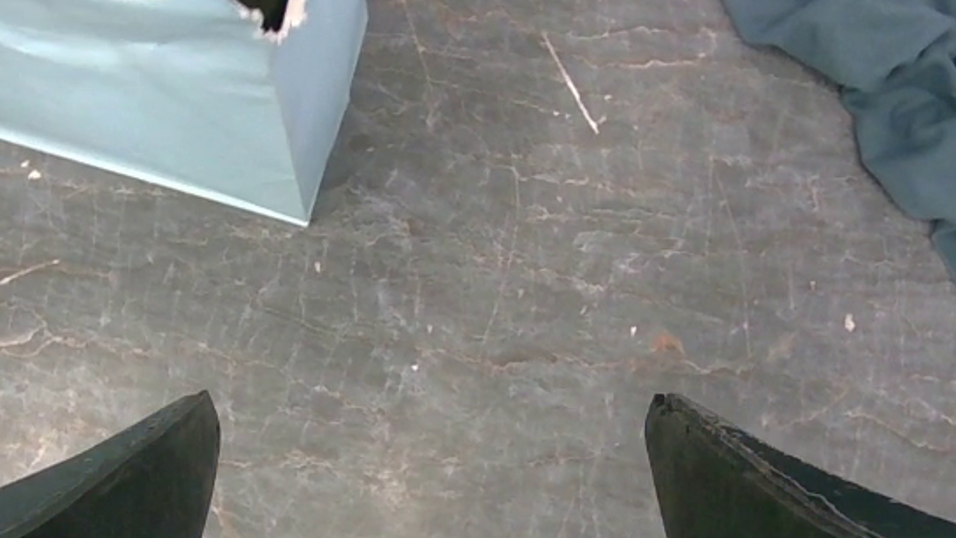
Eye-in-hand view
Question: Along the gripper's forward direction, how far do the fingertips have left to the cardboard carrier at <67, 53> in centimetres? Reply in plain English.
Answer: 12.2 centimetres forward.

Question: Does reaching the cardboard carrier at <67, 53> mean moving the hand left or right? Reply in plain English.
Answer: That's left.

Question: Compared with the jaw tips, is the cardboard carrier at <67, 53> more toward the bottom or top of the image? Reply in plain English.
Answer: The cardboard carrier at <67, 53> is nearer the top of the image than the jaw tips.

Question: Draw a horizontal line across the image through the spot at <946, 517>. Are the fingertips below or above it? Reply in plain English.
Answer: The fingertips appear above the spot at <946, 517> in the image.

